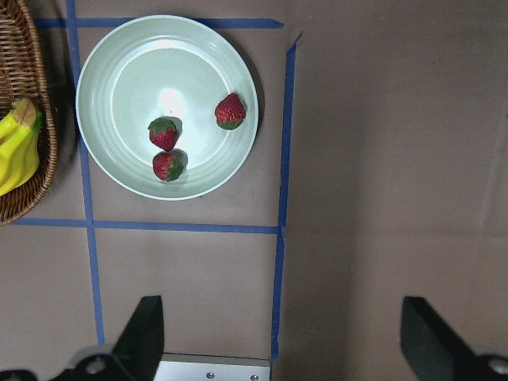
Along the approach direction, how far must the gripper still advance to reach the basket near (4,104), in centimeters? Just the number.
29.7

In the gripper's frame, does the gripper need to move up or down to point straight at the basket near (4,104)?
up

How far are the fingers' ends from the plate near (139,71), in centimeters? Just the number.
34.8

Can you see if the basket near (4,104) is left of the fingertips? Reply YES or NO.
YES.

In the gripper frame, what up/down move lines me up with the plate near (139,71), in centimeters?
14.7 up

